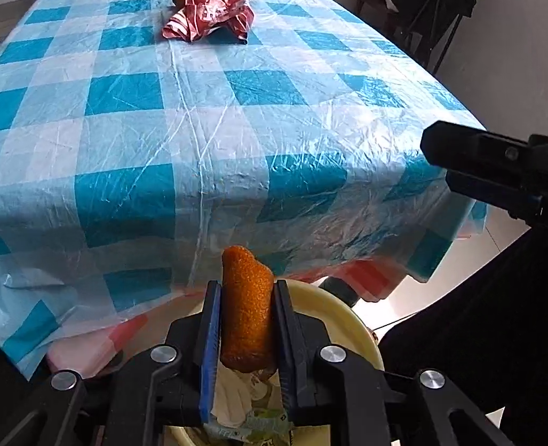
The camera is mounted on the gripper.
Operator: is the surface at column 151, row 163 further away than 410 millimetres from cam
Robot: no
Operator: i need the depth for the surface at column 135, row 201
Answer in millimeters. Reply in plain English.
Robot: From the viewpoint of this photo, the surface at column 135, row 201 is 163 millimetres away.
Operator: Compute the depth of the surface at column 332, row 42 in camera coordinates. Answer in millimeters. Reply in plain English.
Robot: The distance between the lens and the surface at column 332, row 42 is 346 millimetres.
Operator: Is the surface at column 77, row 124 in front of the surface at column 241, row 267, as seen from the camera?
Robot: no
Operator: Depth of the surface at column 496, row 43 from the viewer? Answer in millimeters. Reply in plain English.
Robot: The camera is separated from the surface at column 496, row 43 by 1002 millimetres.
Operator: Camera-to-surface at column 265, row 401 range? Answer in millimeters. Reply in plain English.
Robot: From the viewpoint of this photo, the surface at column 265, row 401 is 425 millimetres away.
Operator: In the actual world, the surface at column 77, row 124 is how far from the surface at column 151, row 163? Answer in millimeters. Reply in plain English.
Robot: The distance from the surface at column 77, row 124 to the surface at column 151, row 163 is 67 millimetres.
